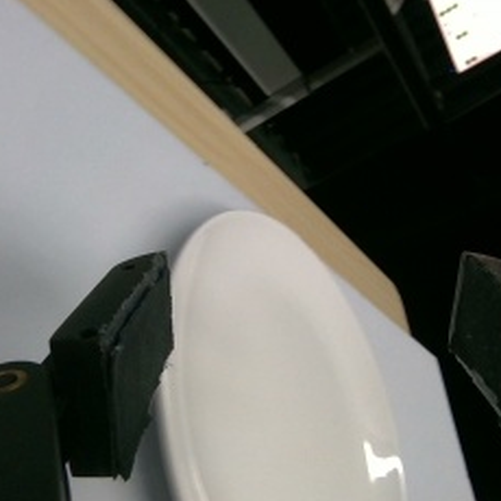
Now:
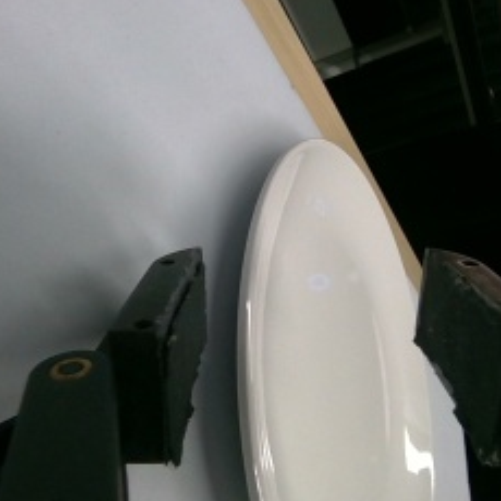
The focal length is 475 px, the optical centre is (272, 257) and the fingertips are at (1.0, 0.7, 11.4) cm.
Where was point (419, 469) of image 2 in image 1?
[386, 472]
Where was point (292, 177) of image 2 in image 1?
[199, 252]
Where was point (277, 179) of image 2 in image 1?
[187, 252]
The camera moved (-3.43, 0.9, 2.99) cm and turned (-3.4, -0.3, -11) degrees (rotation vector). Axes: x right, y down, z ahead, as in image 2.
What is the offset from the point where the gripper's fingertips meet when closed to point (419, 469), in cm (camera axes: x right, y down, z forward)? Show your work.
Match in image 1: (386, 472)
Lens distortion: small
Without the rotation = (386, 472) rotated by (3.4, 0.3, 11) degrees = (346, 457)
Parallax in x = 346 − 419 = -73 px
Pixels from centre = 346 − 272 = 74 px
Depth = (focal length × move right − pixels from centre × move ahead) / parallax = (475 × (-3.43) − 74 × 2.99) / (-73) = (-1629.25 − 221.26) / (-73) = -1850.51 / (-73) = 25.3 cm
Right of the camera = (x − centre x) × depth / focal length = (419 − 272) × 25.3 / 475 = 7.8 cm
Down from the camera = (y − centre y) × depth / focal length = (469 − 257) × 25.3 / 475 = 11.3 cm
From the fingertips = (right, down, depth) − fingertips = (7.8, 11.3, 25.3) − (1.0, 0.7, 11.4) = (6.8, 10.6, 13.9) cm
Between the fingers? no
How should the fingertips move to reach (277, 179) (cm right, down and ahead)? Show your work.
Match in image 1: (187, 252)
Lens distortion: small
Without the rotation = (187, 252) rotated by (3.4, 0.3, 11) degrees = (194, 208)
Parallax in x = 194 − 277 = -83 px
Pixels from centre = 194 − 272 = -78 px
Depth = (focal length × move right − pixels from centre × move ahead) / parallax = (475 × (-3.43) − (-78) × 2.99) / (-83) = (-1629.25 − (-233.22)) / (-83) = -1396.03 / (-83) = 16.8 cm
Right of the camera = (x − centre x) × depth / focal length = (277 − 272) × 16.8 / 475 = 0.2 cm
Down from the camera = (y − centre y) × depth / focal length = (179 − 257) × 16.8 / 475 = -2.8 cm
From the fingertips = (right, down, depth) − fingertips = (0.2, -2.8, 16.8) − (1.0, 0.7, 11.4) = (-0.8, -3.5, 5.4) cm
Between the fingers? no
